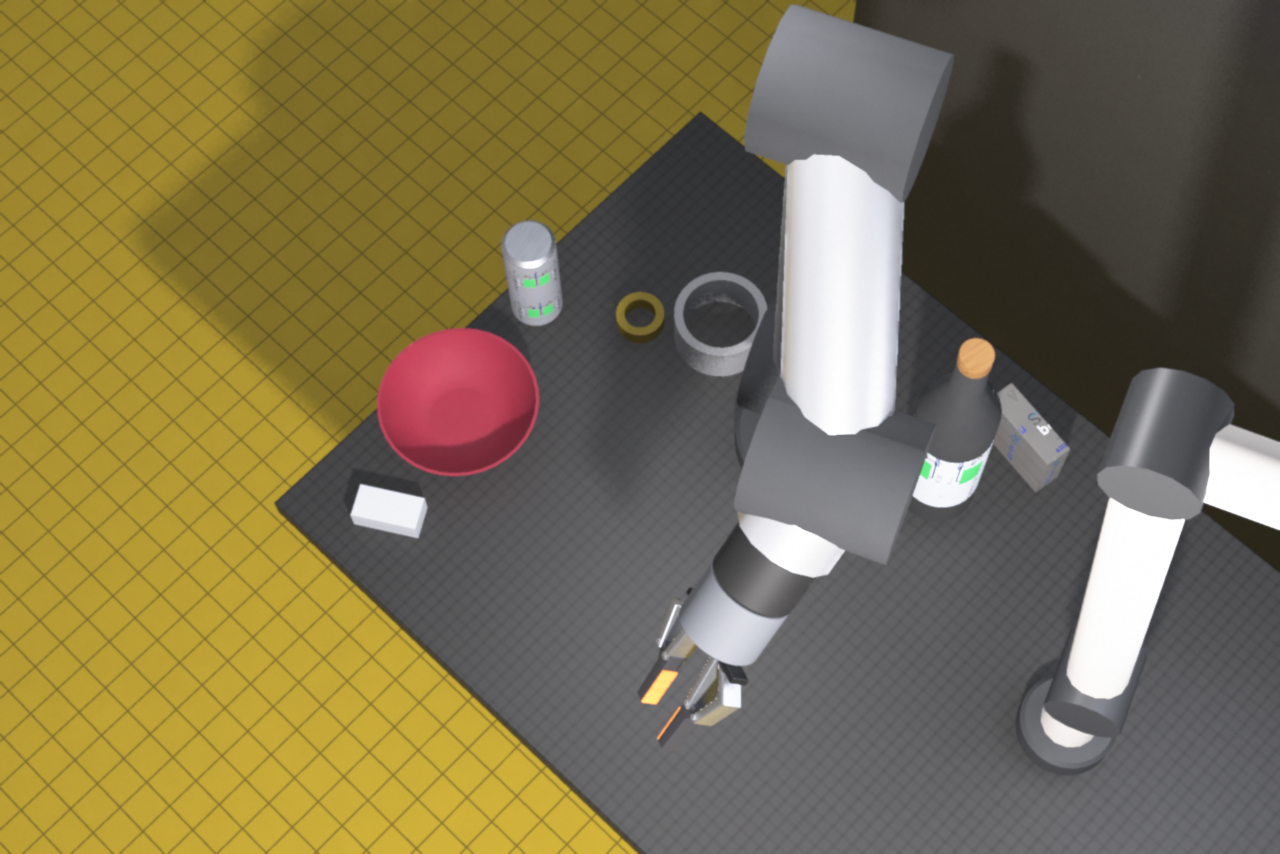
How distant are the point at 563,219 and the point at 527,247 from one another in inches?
36.78

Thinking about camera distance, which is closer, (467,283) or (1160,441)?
(1160,441)

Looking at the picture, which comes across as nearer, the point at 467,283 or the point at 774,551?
the point at 774,551

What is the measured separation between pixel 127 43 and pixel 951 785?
1.80 metres

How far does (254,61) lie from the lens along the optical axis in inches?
117.86

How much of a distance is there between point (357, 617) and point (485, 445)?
71.0 cm

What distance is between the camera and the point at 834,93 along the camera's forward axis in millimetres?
1351

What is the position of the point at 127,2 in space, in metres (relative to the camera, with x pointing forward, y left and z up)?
(3.040, 0.773, 0.640)

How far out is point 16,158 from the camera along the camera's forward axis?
2.93m

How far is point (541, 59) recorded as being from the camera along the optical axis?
9.798 ft

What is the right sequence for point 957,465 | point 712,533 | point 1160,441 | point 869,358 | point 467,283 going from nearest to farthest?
1. point 1160,441
2. point 869,358
3. point 957,465
4. point 712,533
5. point 467,283

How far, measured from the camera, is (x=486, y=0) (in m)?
3.03

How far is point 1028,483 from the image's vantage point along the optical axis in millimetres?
1987

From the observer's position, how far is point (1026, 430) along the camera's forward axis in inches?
76.10

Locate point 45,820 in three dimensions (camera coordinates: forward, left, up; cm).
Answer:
(254.6, 75.1, -49.7)

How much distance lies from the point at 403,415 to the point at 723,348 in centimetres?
32.6

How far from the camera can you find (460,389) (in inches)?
80.16
